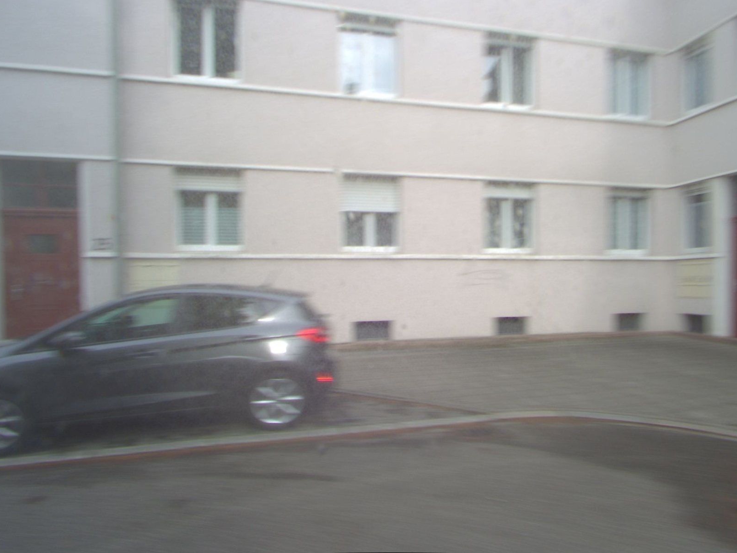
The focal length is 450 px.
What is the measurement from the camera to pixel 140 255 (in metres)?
8.18

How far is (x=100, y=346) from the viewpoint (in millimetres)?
4321

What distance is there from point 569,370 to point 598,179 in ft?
16.5

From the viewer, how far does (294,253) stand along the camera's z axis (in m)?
8.73

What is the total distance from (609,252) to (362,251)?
5.74 m

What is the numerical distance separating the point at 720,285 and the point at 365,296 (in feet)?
24.3

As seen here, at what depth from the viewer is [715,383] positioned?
599cm

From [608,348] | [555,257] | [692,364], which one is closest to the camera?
[692,364]

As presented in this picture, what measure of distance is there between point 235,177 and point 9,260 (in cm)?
385

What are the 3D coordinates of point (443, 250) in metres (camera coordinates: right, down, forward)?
(1.55, -0.52, 9.27)

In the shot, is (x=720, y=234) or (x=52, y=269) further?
(x=720, y=234)

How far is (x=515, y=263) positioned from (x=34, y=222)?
9024 mm

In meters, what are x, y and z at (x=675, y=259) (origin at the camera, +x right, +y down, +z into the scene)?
(7.13, -0.37, 10.17)

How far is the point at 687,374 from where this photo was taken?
21.4 feet

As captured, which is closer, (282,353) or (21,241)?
(282,353)

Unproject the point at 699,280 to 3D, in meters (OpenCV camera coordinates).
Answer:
(7.25, 0.08, 9.57)

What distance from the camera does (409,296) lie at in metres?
9.12

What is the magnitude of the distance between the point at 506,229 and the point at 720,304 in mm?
4625

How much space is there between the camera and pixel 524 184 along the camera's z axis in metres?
9.76

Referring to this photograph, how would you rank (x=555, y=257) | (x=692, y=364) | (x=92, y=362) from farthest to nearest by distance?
(x=555, y=257), (x=692, y=364), (x=92, y=362)

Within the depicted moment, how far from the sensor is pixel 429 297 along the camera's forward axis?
30.2ft

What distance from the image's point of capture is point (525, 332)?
9736mm

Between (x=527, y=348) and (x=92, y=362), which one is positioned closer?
(x=92, y=362)
